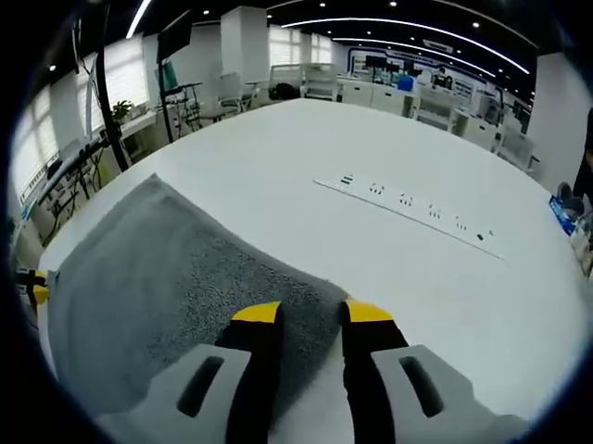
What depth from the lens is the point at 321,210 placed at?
217 mm

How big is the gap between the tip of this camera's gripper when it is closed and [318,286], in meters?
0.016

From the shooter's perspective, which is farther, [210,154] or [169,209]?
[210,154]

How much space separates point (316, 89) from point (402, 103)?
1.117 metres

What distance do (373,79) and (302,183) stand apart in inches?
227.79

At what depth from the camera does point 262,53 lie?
3.015 m

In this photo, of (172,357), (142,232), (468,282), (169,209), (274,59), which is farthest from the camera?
(274,59)

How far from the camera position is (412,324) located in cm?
11.9

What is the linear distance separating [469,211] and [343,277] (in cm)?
22.9

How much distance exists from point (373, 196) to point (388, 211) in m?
0.030

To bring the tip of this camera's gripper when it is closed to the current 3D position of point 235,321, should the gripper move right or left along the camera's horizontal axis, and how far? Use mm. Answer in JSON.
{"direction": "left", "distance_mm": 45}

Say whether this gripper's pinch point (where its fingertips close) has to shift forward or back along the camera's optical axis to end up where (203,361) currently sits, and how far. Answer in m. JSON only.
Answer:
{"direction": "back", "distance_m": 0.081}

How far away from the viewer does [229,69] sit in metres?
2.968

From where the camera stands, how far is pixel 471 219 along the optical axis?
0.673 feet

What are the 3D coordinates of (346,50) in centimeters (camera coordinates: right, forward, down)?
(130.7, 471.1, -553.7)

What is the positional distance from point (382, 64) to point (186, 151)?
228.28 inches

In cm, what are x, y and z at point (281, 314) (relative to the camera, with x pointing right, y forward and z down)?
(-1.4, 9.9, 5.5)

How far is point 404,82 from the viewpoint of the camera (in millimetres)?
2222

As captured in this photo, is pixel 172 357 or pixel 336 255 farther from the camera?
pixel 336 255

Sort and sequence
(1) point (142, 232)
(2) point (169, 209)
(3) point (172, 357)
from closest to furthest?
1. (3) point (172, 357)
2. (1) point (142, 232)
3. (2) point (169, 209)

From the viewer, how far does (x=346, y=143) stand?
14.32 inches

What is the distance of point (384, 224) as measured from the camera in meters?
0.200

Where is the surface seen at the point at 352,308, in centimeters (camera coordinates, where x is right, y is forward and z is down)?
(2.4, 9.4, 5.0)

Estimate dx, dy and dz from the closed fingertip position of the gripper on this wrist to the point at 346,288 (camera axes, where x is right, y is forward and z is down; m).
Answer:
(0.021, 0.019, 0.003)

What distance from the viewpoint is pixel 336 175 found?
27.2 cm

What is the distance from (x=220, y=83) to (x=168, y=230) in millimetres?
3462
